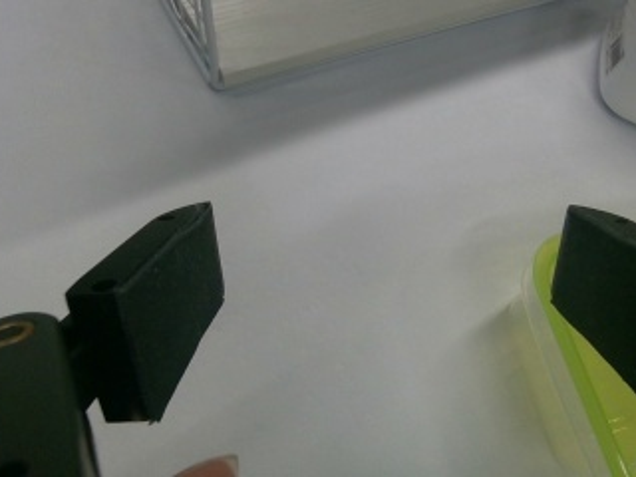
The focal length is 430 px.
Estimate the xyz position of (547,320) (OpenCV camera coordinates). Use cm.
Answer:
(8.7, 3.1, 15.5)

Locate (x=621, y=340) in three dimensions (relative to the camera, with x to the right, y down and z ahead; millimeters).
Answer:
(62, 21, 82)

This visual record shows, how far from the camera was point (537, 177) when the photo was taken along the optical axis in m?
0.24

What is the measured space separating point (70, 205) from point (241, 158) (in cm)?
8.0

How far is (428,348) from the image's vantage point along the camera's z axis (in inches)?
7.60

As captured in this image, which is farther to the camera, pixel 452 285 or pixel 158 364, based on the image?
pixel 452 285

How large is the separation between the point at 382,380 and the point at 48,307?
14.0 cm

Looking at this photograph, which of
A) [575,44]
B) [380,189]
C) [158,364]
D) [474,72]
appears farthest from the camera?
[575,44]

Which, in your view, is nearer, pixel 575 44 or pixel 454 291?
pixel 454 291

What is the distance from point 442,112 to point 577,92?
4.32 inches

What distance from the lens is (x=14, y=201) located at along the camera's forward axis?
7.95 inches

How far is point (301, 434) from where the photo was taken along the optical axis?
173 mm

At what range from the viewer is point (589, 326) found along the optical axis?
0.295ft

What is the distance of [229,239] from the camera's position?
8.10 inches

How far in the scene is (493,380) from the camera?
0.621 ft

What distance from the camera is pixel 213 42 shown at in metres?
0.22

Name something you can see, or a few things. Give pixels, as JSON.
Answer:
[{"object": "green tray", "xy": [607, 384]}]

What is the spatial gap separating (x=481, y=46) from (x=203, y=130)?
0.649 feet
